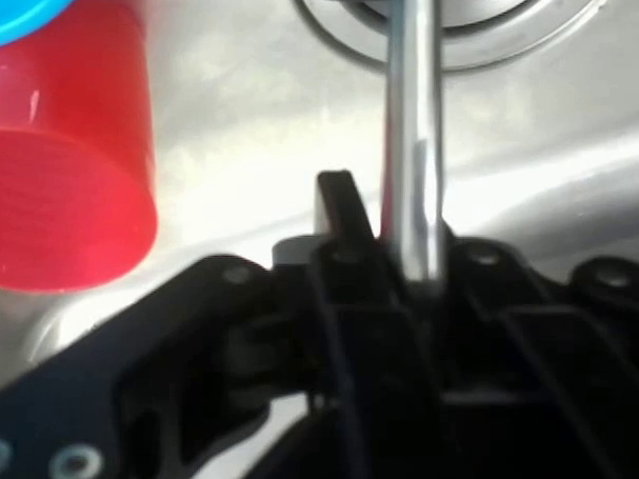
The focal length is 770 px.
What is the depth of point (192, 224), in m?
0.359
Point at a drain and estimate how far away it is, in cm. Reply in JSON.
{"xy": [496, 25], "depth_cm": 28.1}
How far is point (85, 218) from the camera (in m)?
0.241
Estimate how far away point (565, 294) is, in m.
0.120
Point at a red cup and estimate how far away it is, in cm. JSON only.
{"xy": [23, 181], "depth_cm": 23.2}
